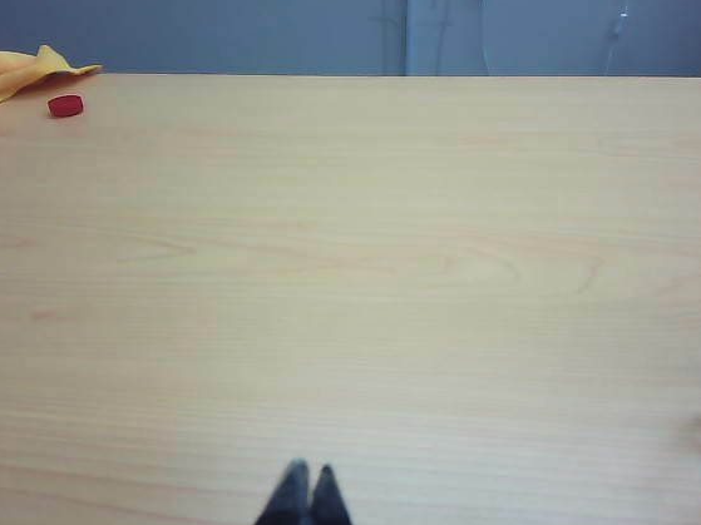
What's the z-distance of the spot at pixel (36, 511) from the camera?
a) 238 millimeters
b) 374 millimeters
a
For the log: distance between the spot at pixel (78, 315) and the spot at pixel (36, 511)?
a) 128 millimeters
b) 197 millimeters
a
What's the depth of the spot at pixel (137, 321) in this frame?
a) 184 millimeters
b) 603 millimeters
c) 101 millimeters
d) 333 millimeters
d
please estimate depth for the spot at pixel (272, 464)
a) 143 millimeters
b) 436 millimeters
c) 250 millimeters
c
